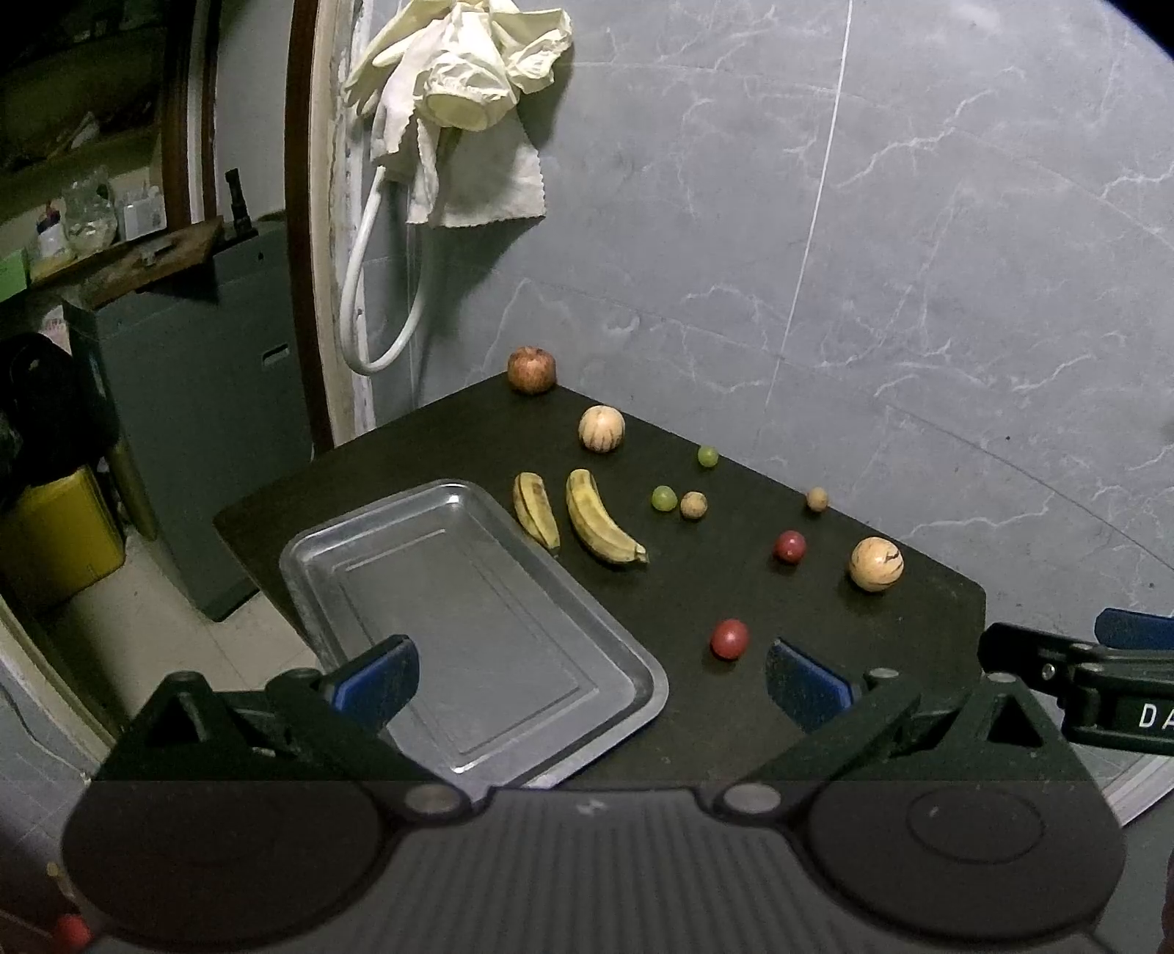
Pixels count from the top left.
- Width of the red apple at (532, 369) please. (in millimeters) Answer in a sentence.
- The width across the red apple at (532, 369) works out to 63 millimeters.
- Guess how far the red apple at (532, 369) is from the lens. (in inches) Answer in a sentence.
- Along the camera's viewing axis, the red apple at (532, 369) is 26.6 inches out.
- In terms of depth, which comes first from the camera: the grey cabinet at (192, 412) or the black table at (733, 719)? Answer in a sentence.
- Comparing the grey cabinet at (192, 412) and the black table at (733, 719), the smaller distance from the camera belongs to the black table.
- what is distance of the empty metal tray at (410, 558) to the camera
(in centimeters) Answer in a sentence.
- From where the picture was taken, the empty metal tray at (410, 558) is about 45.4 centimeters away.
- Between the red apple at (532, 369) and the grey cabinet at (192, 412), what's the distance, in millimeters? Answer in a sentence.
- A straight line from the red apple at (532, 369) to the grey cabinet at (192, 412) would be 798 millimeters long.
